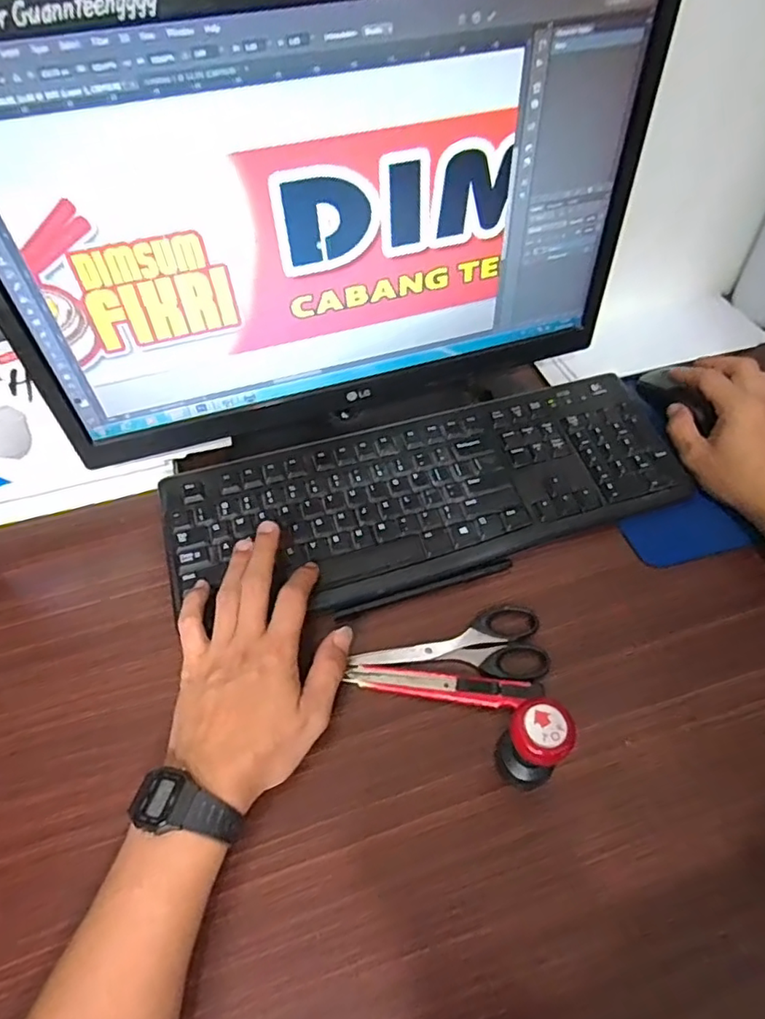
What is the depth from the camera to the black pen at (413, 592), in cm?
45.5
